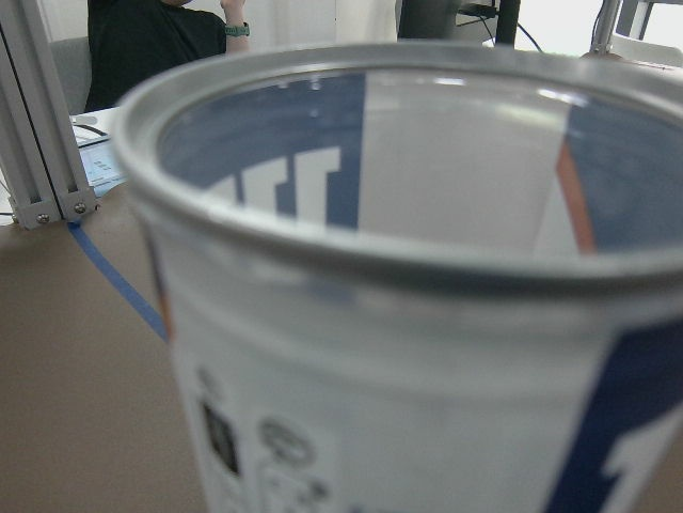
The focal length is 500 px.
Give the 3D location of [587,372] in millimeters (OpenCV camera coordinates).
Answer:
(50, 23, 101)

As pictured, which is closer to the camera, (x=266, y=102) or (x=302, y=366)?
(x=302, y=366)

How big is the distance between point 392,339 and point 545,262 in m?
0.031

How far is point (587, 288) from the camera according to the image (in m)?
0.090

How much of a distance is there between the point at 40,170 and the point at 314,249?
0.442 m

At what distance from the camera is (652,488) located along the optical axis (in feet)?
0.806

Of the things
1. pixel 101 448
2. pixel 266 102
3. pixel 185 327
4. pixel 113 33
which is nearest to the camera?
pixel 185 327

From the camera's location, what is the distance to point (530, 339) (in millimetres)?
90

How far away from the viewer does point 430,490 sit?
0.333ft

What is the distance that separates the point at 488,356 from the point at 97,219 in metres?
0.461

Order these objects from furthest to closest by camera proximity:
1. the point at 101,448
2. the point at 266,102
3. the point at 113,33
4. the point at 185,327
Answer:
1. the point at 113,33
2. the point at 101,448
3. the point at 266,102
4. the point at 185,327

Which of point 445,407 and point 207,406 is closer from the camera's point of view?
point 445,407

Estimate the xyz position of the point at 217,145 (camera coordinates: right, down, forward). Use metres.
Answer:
(-0.039, -0.035, 0.155)

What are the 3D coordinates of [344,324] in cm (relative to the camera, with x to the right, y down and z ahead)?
(0.0, 1.2, 8.7)

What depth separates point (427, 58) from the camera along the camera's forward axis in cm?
24.1

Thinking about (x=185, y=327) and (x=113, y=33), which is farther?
(x=113, y=33)

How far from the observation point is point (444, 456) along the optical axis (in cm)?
9.8

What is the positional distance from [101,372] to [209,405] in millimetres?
232

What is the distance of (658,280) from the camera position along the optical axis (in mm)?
95

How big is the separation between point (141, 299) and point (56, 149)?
0.578ft

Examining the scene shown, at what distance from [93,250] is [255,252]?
39.3 cm

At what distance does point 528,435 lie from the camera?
0.106m

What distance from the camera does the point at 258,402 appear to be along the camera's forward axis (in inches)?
4.12
